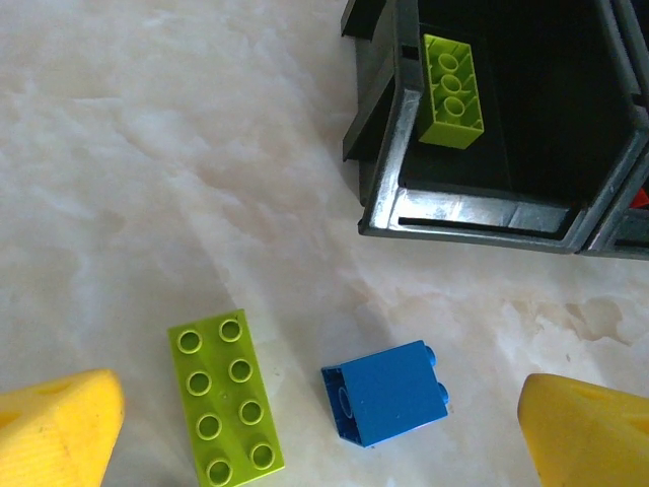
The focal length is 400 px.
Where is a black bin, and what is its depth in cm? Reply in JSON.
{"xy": [477, 208], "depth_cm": 18.7}
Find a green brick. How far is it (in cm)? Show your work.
Pixel: (225, 396)
Edge pixels: (184, 412), (265, 390)
Size in the image = sqrt((265 - 184)^2 + (412 - 390)^2) = 84 px
Real size ≈ 3.0 cm
Distance from the camera = focal length * real size / size in the image = 400 * 3.0 / 84 = 14.3 cm
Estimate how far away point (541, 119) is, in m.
0.228
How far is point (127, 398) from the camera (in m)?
0.162
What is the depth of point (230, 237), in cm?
19.5
